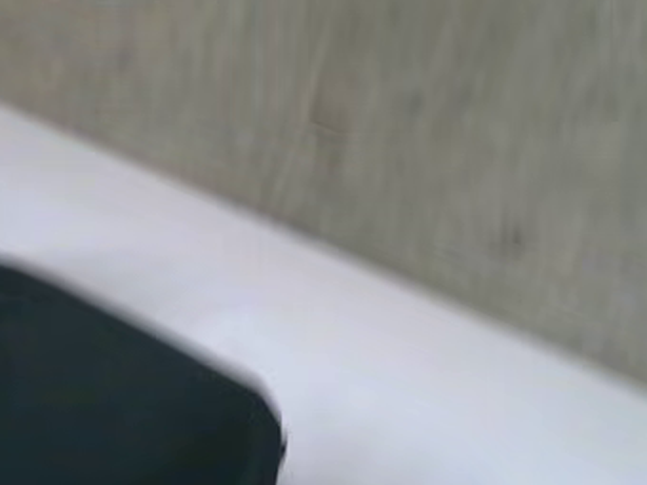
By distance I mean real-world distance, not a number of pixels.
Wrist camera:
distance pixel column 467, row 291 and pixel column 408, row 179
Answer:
10.6cm
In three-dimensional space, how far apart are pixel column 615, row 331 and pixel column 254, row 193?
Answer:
32.7cm
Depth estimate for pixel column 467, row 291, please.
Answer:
65.7cm
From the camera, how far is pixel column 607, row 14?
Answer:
57.8cm
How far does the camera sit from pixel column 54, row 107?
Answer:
79.6cm
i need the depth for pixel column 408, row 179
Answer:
65.9cm
